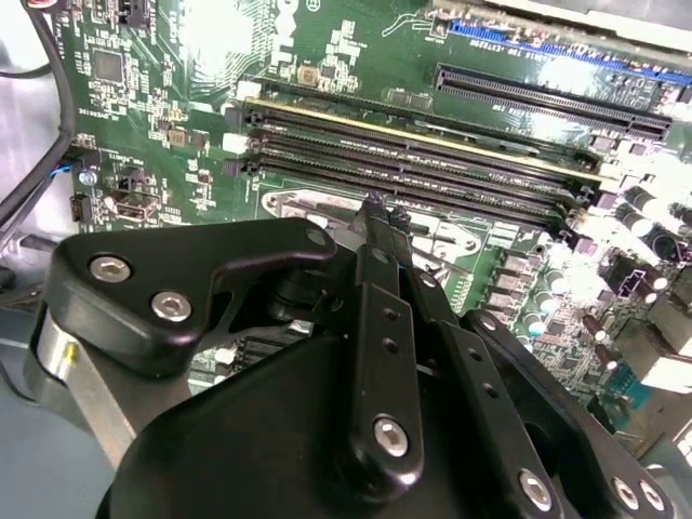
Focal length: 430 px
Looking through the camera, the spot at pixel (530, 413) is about 99 millimetres away.
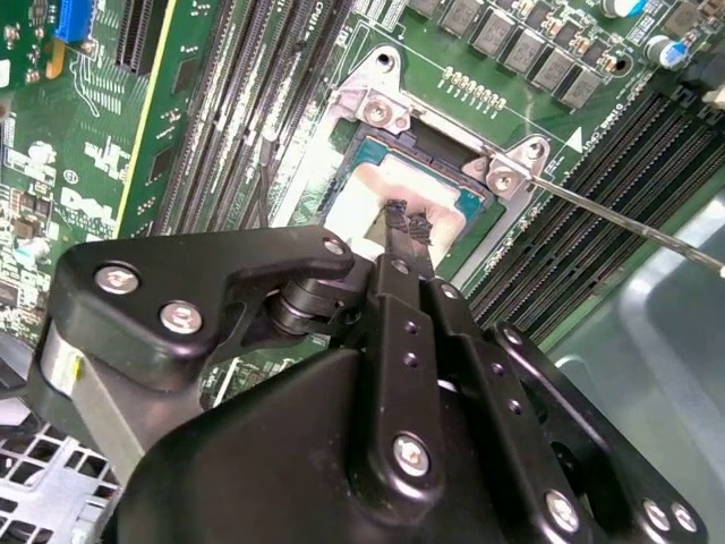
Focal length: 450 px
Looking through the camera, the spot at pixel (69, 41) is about 129 millimetres away.
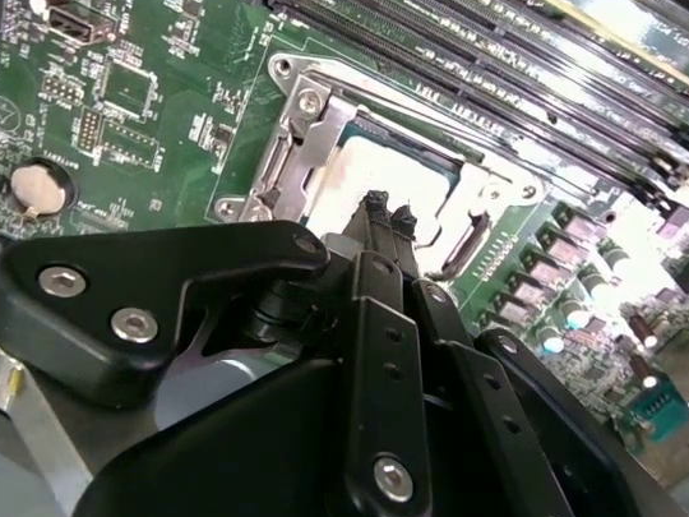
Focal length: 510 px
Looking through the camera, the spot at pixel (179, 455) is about 60 millimetres away.
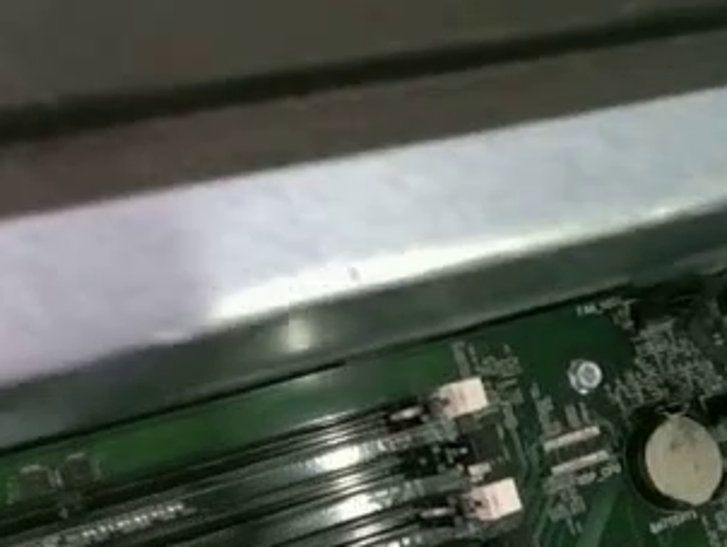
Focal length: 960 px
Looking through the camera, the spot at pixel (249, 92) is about 43 millimetres away.
